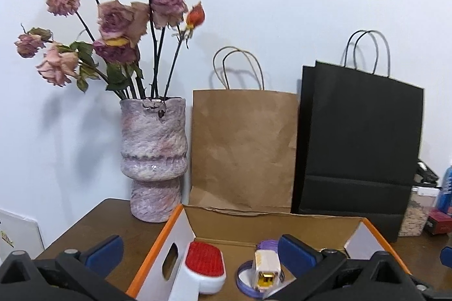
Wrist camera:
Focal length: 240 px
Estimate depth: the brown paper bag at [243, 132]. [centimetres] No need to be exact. 44 centimetres
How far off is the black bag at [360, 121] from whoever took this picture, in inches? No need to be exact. 14 inches
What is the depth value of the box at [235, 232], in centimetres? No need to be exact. 40 centimetres
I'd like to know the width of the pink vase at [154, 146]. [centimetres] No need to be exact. 12 centimetres
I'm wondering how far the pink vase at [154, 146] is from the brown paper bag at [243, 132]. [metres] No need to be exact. 0.16 metres
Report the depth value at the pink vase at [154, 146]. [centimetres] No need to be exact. 41 centimetres
